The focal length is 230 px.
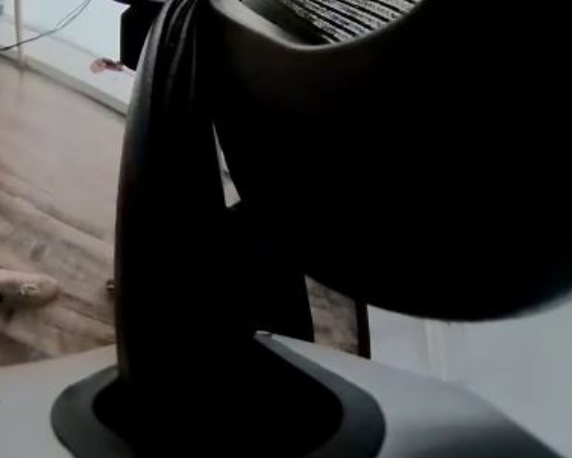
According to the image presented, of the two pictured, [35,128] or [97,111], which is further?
[97,111]

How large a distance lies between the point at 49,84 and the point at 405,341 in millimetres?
2893

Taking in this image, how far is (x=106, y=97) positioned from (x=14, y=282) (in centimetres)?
120.0

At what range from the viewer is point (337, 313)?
167.4 cm

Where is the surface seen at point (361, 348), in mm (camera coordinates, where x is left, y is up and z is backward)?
(-577, -853, -1612)

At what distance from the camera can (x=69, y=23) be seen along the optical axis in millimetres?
765

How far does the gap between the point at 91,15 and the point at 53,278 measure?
1761mm

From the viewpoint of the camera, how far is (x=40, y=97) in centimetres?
68.7

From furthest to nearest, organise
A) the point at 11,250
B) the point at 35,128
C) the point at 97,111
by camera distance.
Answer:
the point at 97,111
the point at 35,128
the point at 11,250

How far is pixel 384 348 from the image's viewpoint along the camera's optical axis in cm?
155.4

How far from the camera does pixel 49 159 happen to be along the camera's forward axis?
670 millimetres

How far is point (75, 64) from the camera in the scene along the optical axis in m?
0.854

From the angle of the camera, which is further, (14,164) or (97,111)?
(97,111)

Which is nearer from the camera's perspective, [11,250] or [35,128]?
[11,250]

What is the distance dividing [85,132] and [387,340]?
232.6 cm

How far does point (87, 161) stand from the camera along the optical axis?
0.818 metres

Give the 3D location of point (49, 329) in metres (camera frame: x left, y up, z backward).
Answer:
(0.782, -0.381, -0.490)

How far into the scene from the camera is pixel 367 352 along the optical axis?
1.567 m

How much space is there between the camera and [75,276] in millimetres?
625

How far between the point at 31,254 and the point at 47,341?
0.342m

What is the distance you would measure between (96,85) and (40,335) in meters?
1.436

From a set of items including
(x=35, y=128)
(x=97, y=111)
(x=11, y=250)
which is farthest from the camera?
(x=97, y=111)

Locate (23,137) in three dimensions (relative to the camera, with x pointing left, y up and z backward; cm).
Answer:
(122.6, 44.1, -58.5)
